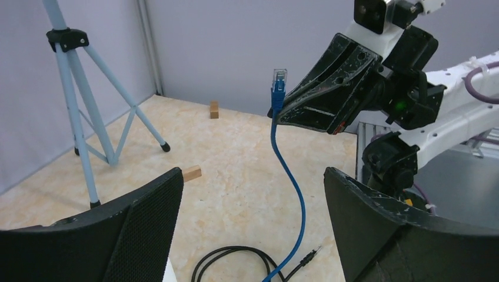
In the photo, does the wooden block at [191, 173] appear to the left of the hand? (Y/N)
Y.
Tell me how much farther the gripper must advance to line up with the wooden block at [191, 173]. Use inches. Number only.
9.1
